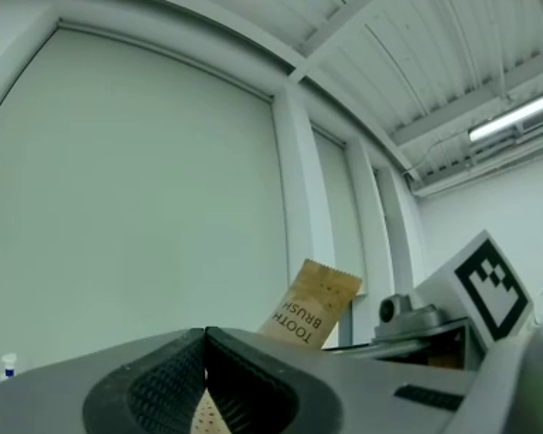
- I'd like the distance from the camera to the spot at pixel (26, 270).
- That's 0.351 m.
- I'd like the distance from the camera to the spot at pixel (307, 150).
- That's 1.355 m.
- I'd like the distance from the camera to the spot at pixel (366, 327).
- That's 1.651 m.
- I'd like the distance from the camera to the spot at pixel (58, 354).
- That's 0.348 m.
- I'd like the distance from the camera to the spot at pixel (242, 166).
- That's 1.135 m.
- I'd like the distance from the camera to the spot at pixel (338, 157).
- That's 2.058 m.
